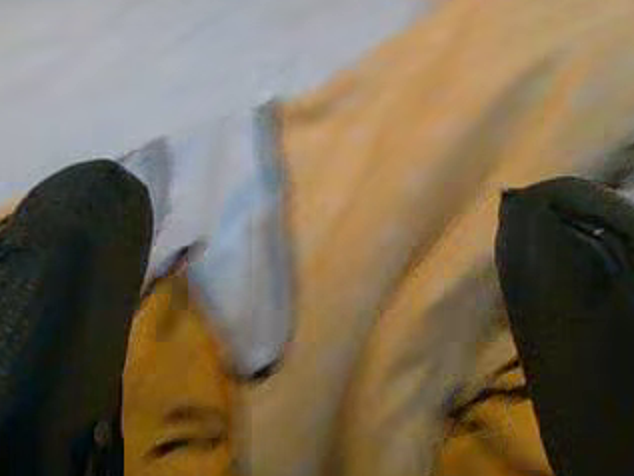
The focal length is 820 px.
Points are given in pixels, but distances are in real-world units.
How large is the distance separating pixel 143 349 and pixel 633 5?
0.293 metres

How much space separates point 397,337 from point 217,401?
0.308 ft

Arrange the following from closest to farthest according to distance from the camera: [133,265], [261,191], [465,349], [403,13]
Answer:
[133,265] < [465,349] < [261,191] < [403,13]

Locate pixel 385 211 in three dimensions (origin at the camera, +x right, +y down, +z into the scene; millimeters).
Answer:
(30, -12, 365)

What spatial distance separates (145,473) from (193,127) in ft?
0.616

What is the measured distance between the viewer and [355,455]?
13.84 inches

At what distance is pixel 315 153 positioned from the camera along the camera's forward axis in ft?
1.349

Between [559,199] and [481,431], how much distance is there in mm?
244

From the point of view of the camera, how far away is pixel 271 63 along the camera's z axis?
53.1cm

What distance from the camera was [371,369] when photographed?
0.346 meters

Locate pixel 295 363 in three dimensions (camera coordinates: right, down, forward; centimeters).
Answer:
(-1.0, 5.4, 36.2)

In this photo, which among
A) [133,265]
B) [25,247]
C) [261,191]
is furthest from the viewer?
[261,191]

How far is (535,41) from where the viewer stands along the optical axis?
1.265 feet

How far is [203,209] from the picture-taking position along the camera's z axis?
41.6cm

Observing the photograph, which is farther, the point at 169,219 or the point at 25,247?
the point at 169,219

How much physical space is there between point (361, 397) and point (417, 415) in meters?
0.024

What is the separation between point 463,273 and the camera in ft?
1.123

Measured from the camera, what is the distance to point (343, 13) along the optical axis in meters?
0.578

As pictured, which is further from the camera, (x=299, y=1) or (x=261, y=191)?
(x=299, y=1)

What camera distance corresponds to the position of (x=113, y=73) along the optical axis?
551mm

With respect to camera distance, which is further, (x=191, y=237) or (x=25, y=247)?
(x=191, y=237)

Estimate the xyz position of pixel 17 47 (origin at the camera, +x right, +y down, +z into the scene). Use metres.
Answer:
(-0.232, -0.146, 0.604)

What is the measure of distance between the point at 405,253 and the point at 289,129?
11.6 cm
